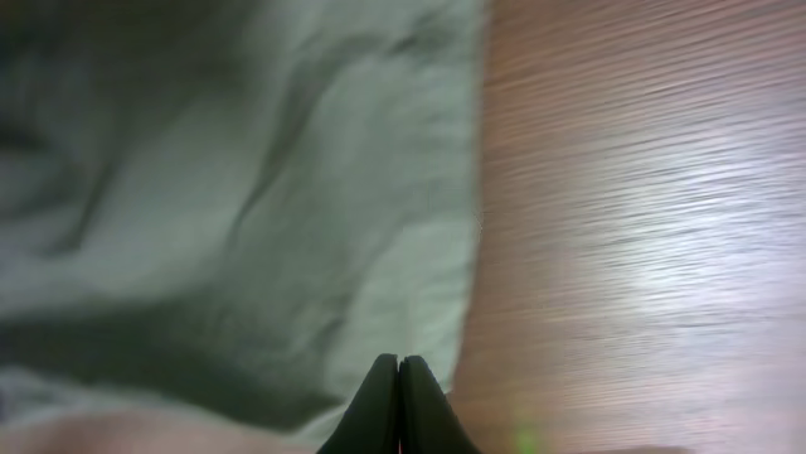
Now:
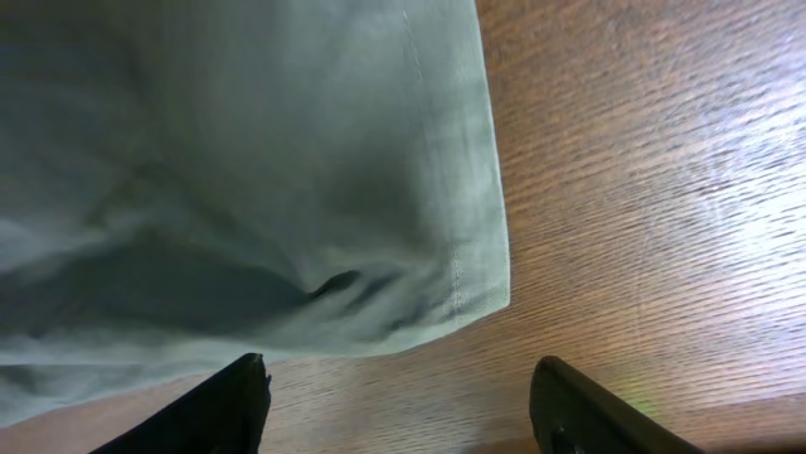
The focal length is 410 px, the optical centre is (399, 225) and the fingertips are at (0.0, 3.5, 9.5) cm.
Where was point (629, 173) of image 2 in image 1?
[550, 322]
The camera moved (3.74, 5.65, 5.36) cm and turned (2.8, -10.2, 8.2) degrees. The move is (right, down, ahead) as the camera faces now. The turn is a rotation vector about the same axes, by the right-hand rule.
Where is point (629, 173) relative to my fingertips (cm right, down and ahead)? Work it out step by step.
Same point in image 1: (550, 322)
Lens distortion: small
Corrected for the turn = (550, 322) rotated by (-2.8, 10.2, -8.2) degrees = (658, 323)
Disparity in y = 323 − 173 = 150 px
Pixels from centre = 323 − 225 = 98 px
Depth = (focal length × move down − pixels from centre × move ahead) ÷ disparity = (410 × 5.65 − 98 × 5.36) ÷ 150 = (2316.5 − 525.28) ÷ 150 = 1791.22 ÷ 150 = 11.9 cm
Right of the camera = (x − centre x) × depth ÷ focal length = (629 − 399) × 11.9 ÷ 410 = 6.7 cm
Down from the camera = (y − centre y) × depth ÷ focal length = (173 − 225) × 11.9 ÷ 410 = -1.5 cm
Offset = (right, down, depth) − fingertips = (6.7, -1.5, 11.9) − (0.0, 3.5, 9.5) = (6.7, -5.0, 2.4) cm
If I closed now, would that point be between the fingertips? no
